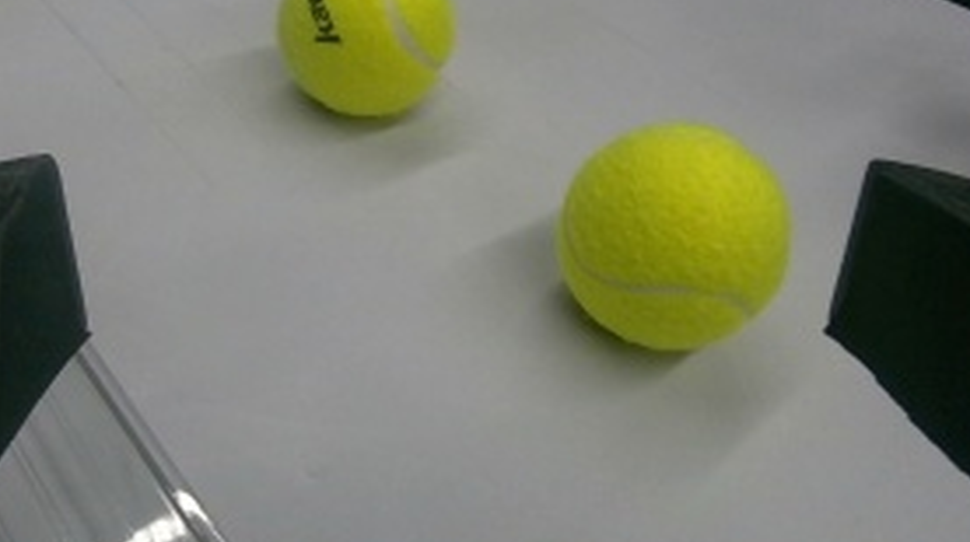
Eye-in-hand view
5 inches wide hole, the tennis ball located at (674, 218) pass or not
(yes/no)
Yes
